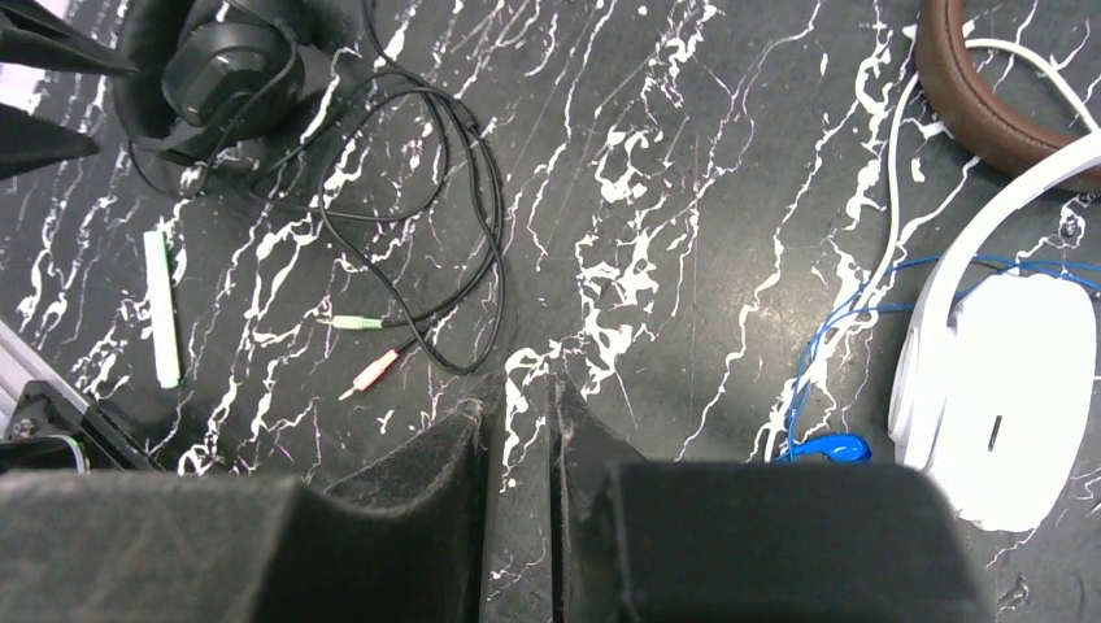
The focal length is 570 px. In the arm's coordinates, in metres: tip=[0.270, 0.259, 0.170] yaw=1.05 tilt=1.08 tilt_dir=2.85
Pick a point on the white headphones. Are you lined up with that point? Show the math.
White headphones: at (1006, 378)
Spot straight below the gripper: (649, 394)
Error right in the image ≈ 0.130 m
Error up in the image ≈ 0.001 m
Image right, in the arm's axes = (cos(yaw), sin(yaw)) = (cos(1.05), sin(1.05)) = (0.498, 0.867)
Image up, in the arm's axes = (-sin(yaw), cos(yaw)) = (-0.867, 0.498)
Move = error right × image right + error up × image up = 0.130 × (0.498, 0.867) + 0.001 × (-0.867, 0.498) = (0.064, 0.113) m
Target = tip + move = (0.270, 0.259) + (0.064, 0.113) = (0.334, 0.372) m
Length of the move = √(0.064² + 0.113²) = 0.130 m
Lined up (within 0.02 m)? 0.130 ≥ 0.02, so no
